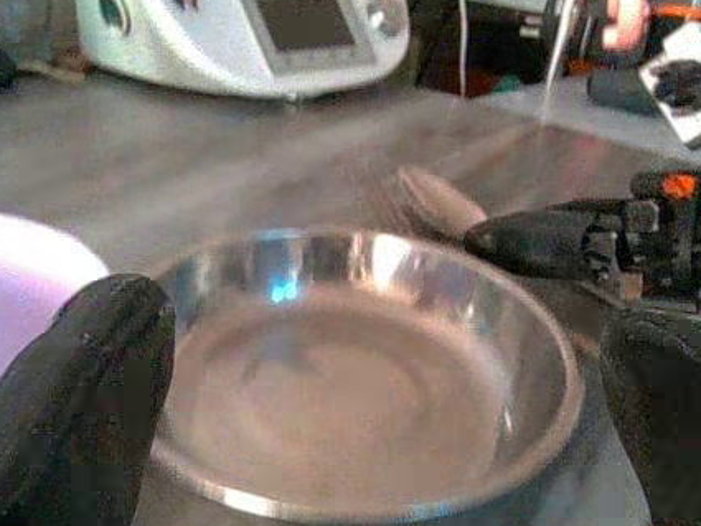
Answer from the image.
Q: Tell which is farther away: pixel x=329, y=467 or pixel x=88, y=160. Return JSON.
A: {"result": "pixel x=88, y=160"}
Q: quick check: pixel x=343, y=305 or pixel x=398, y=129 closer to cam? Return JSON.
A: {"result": "pixel x=343, y=305"}
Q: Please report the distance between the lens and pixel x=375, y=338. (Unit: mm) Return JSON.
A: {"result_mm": 270}
